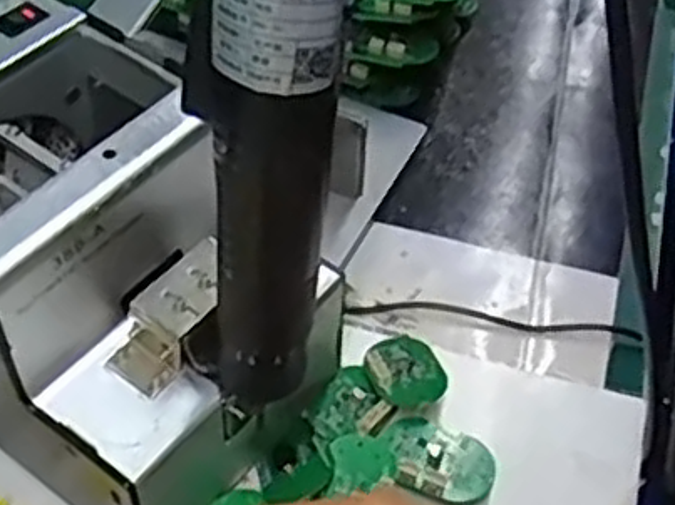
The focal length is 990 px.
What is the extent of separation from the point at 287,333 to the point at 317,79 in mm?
112

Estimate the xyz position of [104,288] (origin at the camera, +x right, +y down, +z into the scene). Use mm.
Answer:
(-94, 14, 407)

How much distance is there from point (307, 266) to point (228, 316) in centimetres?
3.3

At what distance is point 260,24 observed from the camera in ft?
0.85

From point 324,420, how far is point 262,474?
36 millimetres

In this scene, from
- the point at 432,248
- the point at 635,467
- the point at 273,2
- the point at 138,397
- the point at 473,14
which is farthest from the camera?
the point at 473,14

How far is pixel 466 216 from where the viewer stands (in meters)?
0.55

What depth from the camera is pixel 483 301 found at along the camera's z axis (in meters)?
0.51

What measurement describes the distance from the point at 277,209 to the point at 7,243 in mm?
98

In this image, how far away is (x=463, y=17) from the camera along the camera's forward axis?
658 millimetres

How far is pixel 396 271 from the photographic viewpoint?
1.724 ft

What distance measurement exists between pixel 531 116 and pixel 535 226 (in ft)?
0.28

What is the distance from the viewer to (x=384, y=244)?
537 millimetres

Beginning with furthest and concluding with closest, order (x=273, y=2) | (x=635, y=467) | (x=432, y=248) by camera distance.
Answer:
(x=432, y=248) → (x=635, y=467) → (x=273, y=2)

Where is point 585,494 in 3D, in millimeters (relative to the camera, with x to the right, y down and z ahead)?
(111, 108, 443)

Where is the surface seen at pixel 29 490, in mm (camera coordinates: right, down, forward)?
(-133, 103, 440)

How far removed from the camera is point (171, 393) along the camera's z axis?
1.258ft

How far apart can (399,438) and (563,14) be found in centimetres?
35.4

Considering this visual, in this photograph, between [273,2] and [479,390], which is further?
[479,390]

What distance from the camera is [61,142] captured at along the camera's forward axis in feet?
1.48

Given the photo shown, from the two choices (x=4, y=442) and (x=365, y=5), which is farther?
(x=365, y=5)

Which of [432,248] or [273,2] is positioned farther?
[432,248]

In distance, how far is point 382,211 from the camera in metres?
0.55
